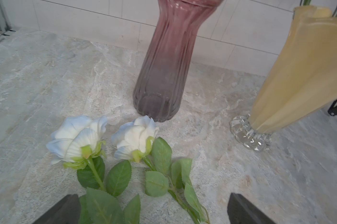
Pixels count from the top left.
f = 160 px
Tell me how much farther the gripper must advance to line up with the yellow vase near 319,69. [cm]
15.0
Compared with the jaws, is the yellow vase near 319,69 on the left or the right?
right
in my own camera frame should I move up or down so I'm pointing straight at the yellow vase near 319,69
up
